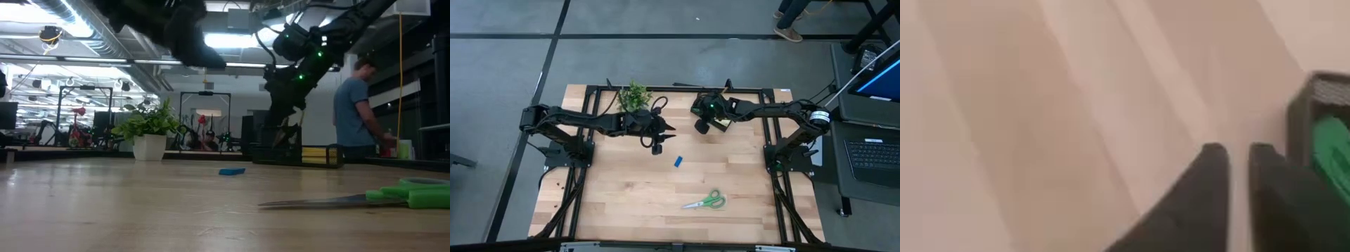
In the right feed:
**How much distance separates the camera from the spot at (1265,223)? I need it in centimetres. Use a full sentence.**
In camera coordinates, the spot at (1265,223) has a depth of 8.7 cm.

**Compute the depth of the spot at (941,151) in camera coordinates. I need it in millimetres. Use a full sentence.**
The distance between the lens and the spot at (941,151) is 211 mm.

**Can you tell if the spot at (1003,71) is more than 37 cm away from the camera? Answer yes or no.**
No

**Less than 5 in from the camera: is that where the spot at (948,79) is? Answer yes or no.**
No

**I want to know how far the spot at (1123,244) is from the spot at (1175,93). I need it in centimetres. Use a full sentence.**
Between the spot at (1123,244) and the spot at (1175,93), the distance is 15.0 cm.

